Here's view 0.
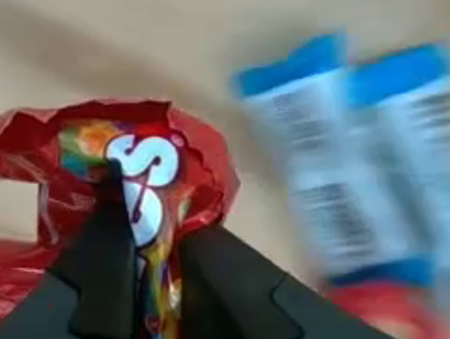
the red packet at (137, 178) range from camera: 0.097 m
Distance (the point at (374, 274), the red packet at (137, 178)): 0.139 m
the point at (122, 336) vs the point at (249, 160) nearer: the point at (122, 336)
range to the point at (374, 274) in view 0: 0.216 m
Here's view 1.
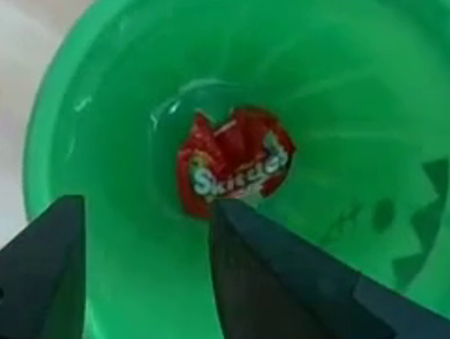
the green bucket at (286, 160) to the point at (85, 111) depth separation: 0.086 m
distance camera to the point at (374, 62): 0.262 m
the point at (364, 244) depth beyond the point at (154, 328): 0.054 m
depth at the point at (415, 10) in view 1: 0.218 m
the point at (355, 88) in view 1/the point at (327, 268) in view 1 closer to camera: the point at (327, 268) in view 1
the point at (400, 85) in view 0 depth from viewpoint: 0.198 m
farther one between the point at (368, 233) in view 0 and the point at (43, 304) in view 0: the point at (368, 233) in view 0
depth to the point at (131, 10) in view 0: 0.194 m
